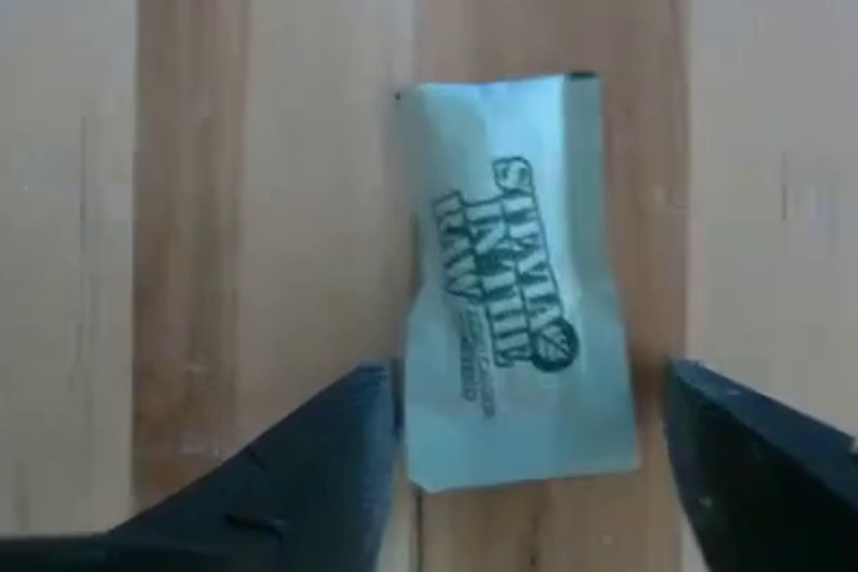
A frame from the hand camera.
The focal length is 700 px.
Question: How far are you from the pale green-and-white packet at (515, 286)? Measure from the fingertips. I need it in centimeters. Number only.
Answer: 1.7

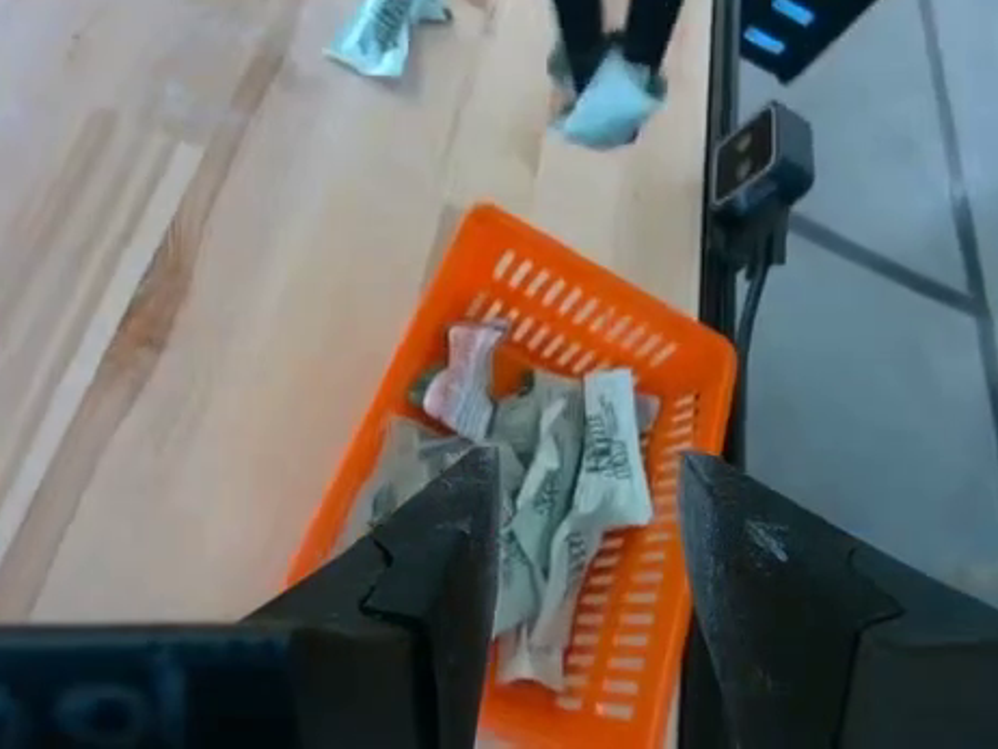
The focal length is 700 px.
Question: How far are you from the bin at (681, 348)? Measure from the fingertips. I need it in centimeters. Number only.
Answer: 15.4

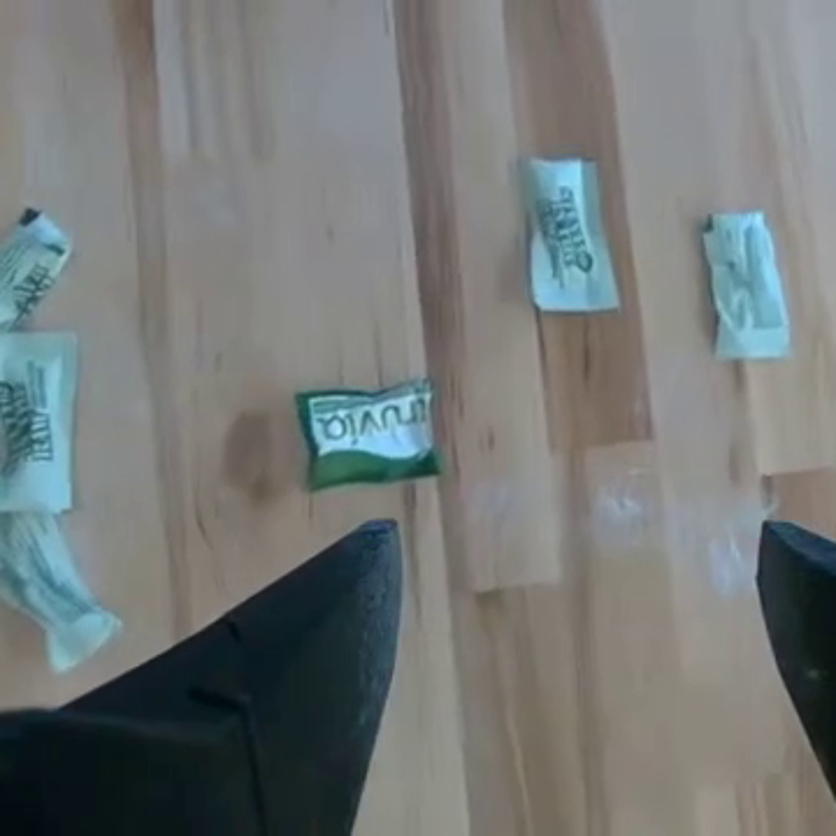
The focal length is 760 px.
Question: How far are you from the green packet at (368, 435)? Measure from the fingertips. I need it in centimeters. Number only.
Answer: 17.2

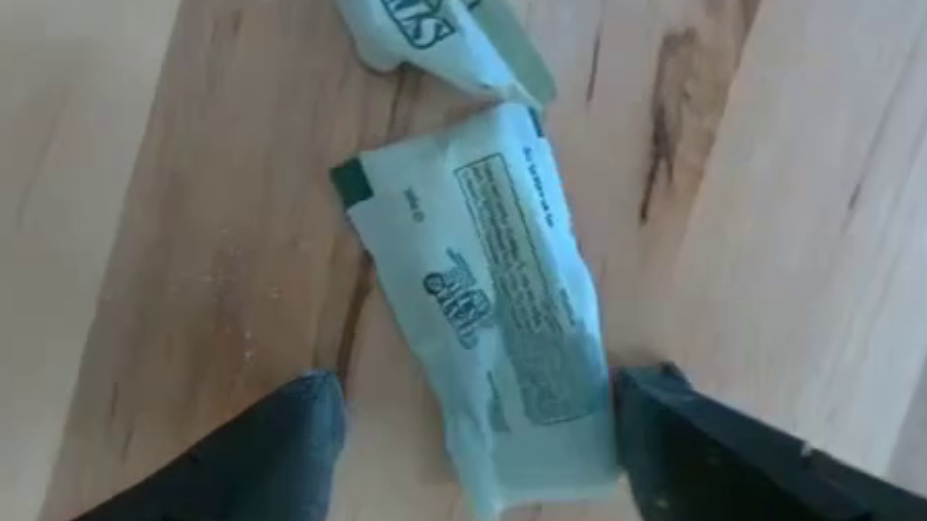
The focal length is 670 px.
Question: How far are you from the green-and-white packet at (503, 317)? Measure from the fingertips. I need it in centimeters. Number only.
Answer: 1.3

